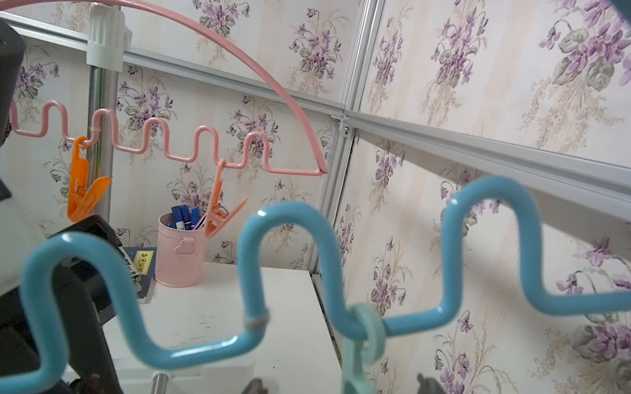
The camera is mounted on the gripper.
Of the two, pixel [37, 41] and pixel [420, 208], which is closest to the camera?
pixel [420, 208]
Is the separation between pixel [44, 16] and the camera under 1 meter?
Yes.
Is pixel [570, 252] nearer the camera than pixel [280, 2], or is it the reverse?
pixel [570, 252]
